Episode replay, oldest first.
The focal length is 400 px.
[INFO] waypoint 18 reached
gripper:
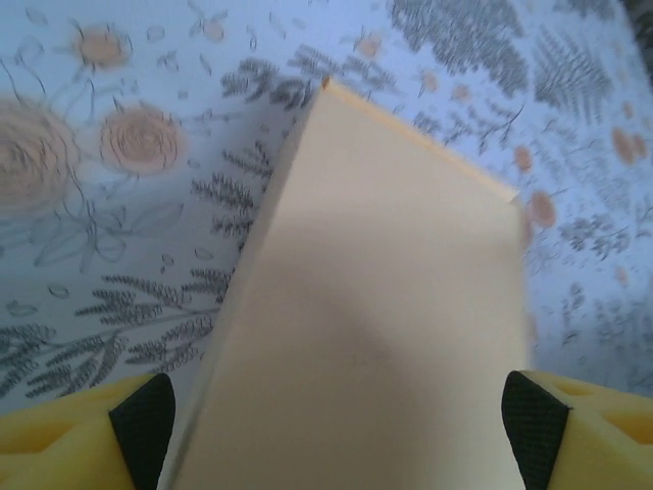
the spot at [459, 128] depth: 10 inches
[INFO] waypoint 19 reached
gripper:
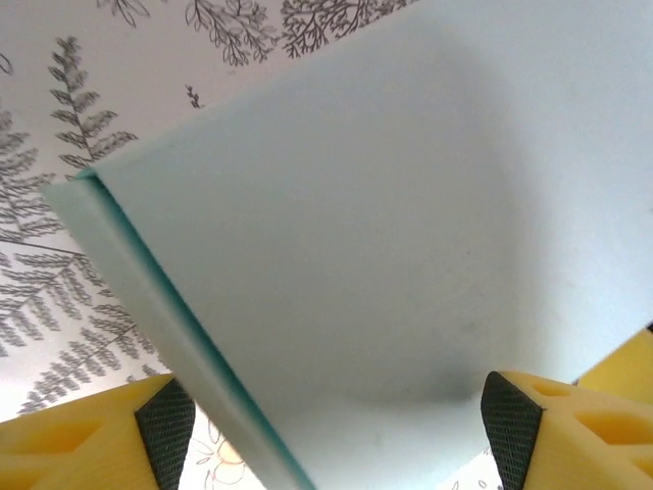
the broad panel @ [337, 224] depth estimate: 3 inches
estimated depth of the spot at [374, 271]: 3 inches
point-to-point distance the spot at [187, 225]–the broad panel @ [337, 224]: 1 inch
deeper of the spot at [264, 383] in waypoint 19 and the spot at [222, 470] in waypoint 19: The spot at [222, 470] in waypoint 19
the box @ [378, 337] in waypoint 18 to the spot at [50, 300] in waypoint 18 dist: 4 inches
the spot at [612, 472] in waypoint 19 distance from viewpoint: 2 inches
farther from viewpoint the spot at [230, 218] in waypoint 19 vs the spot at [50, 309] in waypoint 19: The spot at [50, 309] in waypoint 19
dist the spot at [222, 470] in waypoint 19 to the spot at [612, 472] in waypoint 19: 4 inches
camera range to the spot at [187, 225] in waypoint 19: 3 inches
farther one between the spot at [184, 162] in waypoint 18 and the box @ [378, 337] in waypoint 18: The spot at [184, 162] in waypoint 18
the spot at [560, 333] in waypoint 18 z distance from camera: 10 inches
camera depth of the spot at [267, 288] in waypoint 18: 5 inches
